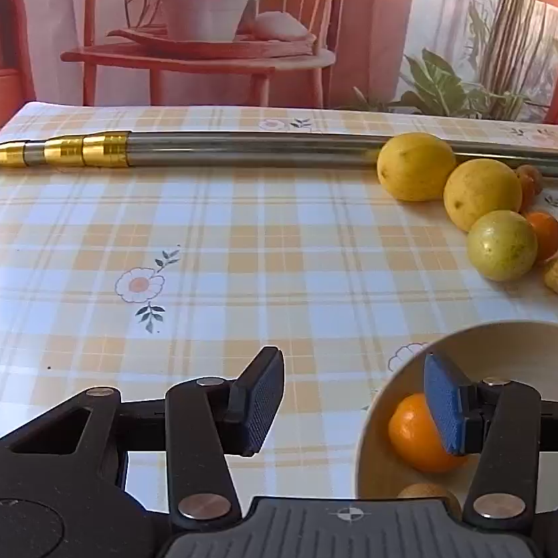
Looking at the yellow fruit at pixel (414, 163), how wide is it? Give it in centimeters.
5.9 centimeters
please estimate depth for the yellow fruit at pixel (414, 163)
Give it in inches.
14.3 inches
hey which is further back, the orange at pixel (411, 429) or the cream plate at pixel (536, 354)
the cream plate
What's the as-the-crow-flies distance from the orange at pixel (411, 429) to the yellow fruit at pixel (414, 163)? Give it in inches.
8.4 inches
